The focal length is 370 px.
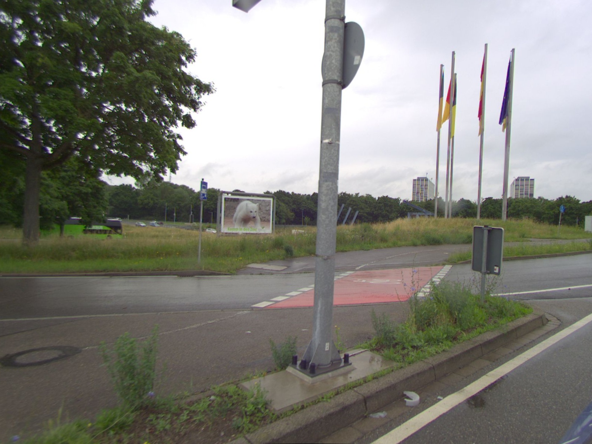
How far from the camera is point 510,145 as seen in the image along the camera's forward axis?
3991cm

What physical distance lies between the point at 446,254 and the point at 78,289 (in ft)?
49.0

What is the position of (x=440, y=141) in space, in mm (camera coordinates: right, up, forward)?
(18057, 9574, 44964)

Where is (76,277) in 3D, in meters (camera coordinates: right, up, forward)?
(-6.49, -1.57, 11.15)

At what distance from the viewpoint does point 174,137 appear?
736 inches

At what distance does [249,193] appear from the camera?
5286 centimetres

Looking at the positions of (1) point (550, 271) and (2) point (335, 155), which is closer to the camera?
(2) point (335, 155)

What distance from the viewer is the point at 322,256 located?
53.0ft

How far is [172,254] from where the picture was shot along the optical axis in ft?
47.7

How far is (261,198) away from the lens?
5366cm

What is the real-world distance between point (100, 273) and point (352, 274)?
787 centimetres

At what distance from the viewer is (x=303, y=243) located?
1793cm

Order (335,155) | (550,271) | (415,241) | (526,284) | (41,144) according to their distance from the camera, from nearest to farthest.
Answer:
(335,155) → (526,284) → (550,271) → (41,144) → (415,241)

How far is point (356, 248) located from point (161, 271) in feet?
32.6

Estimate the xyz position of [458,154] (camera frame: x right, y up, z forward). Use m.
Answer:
(19.12, 7.67, 42.40)

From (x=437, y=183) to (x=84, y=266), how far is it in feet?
136

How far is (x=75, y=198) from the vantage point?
53084 mm

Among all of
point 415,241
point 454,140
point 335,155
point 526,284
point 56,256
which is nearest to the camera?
point 335,155

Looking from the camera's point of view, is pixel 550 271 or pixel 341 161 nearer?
pixel 341 161

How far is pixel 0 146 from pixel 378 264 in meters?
16.0

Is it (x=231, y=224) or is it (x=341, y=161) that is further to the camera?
(x=231, y=224)

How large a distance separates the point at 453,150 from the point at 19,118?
1761 inches

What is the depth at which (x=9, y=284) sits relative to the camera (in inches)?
369
